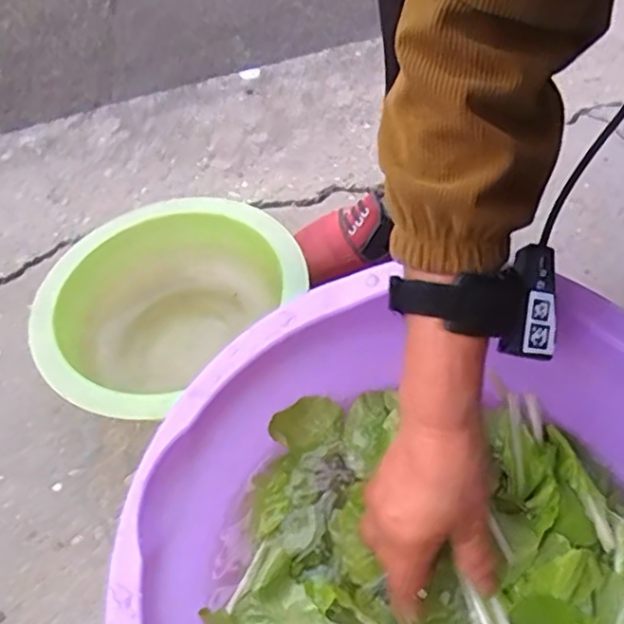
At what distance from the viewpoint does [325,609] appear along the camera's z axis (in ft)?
1.404

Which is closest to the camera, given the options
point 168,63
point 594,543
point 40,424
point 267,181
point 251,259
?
point 594,543

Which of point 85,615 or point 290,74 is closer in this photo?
point 85,615

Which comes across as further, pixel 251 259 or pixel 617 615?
pixel 251 259

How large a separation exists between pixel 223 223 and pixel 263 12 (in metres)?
0.991

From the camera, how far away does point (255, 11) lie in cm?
151.2

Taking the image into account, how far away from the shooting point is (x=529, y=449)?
1.591ft

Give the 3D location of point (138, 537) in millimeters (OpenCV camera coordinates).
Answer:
(-104, 135, 375)

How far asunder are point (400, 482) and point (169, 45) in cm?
136.0

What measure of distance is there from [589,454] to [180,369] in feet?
1.308

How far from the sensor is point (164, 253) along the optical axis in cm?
69.7

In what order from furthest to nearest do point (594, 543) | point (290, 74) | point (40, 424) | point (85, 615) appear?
point (290, 74) > point (40, 424) > point (85, 615) > point (594, 543)

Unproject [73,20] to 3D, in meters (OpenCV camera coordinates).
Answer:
(-0.581, -0.709, 1.554)

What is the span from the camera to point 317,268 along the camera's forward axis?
0.656 meters

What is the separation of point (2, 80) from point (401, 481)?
4.770 ft

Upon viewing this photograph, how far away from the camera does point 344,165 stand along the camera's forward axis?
834mm

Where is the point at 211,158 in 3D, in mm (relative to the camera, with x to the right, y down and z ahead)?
(-142, -215, 896)

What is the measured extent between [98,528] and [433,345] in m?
0.359

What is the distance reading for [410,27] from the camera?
337mm

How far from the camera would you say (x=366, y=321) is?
0.482 m

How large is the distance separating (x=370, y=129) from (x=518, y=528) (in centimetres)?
58.7

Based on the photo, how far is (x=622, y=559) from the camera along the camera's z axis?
17.16 inches

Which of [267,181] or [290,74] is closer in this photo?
[267,181]
